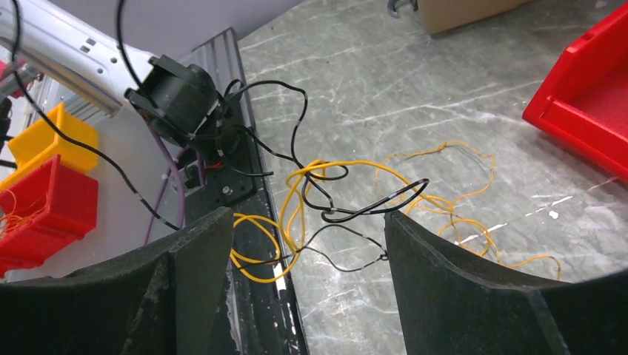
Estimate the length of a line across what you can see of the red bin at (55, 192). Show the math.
Actual span ≈ 13.4 cm
Opposite edges: (17, 181), (62, 248)
Span in pixels = √((62 - 17)² + (248 - 181)²) = 81 px
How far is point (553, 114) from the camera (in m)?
0.280
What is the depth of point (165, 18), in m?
0.593
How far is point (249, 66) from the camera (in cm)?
55.9
